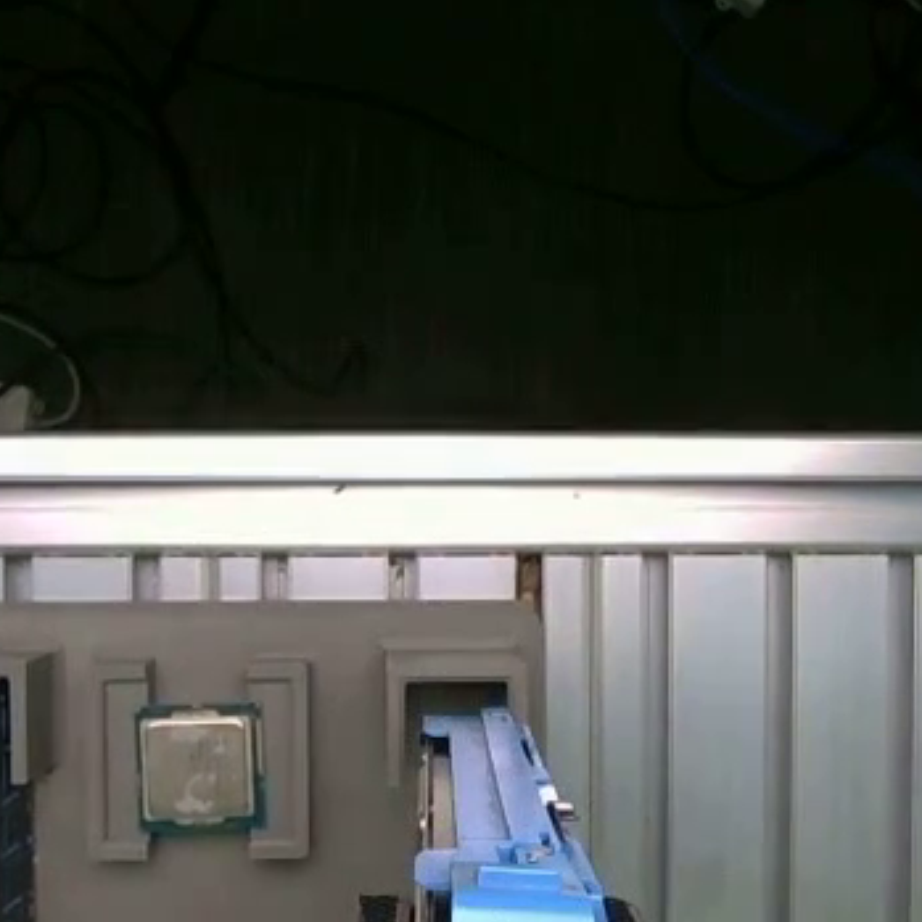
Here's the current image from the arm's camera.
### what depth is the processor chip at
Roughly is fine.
Roughly 307 mm from the viewpoint.

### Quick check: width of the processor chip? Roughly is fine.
Roughly 34 mm.

